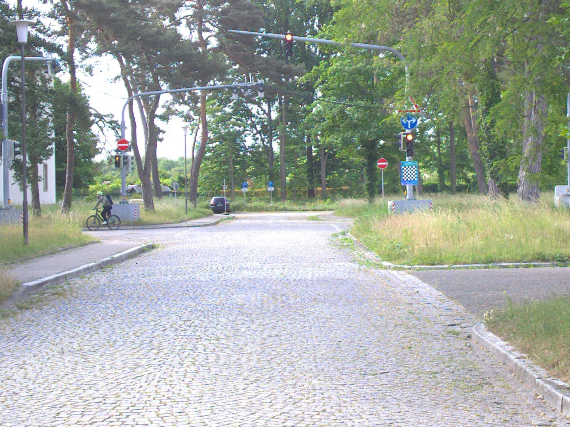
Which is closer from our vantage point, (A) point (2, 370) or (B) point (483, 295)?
(A) point (2, 370)

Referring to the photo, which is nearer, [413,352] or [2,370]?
[2,370]

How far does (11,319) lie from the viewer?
51.7ft

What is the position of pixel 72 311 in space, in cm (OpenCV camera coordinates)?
(-283, 129, 1630)

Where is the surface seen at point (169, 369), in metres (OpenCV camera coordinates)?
(-0.98, 1.32, 10.41)

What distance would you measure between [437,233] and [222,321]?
44.9 ft

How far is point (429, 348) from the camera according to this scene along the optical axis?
11.9m

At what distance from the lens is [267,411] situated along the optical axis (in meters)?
8.42

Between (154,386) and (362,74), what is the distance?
62.2 m

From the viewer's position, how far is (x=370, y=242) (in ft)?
115

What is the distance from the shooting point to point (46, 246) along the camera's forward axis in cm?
2876

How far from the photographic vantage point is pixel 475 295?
57.3 feet

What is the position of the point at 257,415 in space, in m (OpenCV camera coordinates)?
(-0.19, 1.36, 8.23)

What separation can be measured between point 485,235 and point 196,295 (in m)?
12.0

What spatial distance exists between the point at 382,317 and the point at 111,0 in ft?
158

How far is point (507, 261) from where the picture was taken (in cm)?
2399

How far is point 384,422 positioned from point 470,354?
375cm

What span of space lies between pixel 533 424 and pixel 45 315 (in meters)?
9.08

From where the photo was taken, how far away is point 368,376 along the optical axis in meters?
10.1

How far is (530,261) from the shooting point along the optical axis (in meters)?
23.9

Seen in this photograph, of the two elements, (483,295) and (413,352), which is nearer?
(413,352)

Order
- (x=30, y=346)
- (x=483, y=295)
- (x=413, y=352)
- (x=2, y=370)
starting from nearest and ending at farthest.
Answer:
(x=2, y=370)
(x=413, y=352)
(x=30, y=346)
(x=483, y=295)

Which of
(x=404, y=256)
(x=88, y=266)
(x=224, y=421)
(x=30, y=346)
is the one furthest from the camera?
(x=404, y=256)
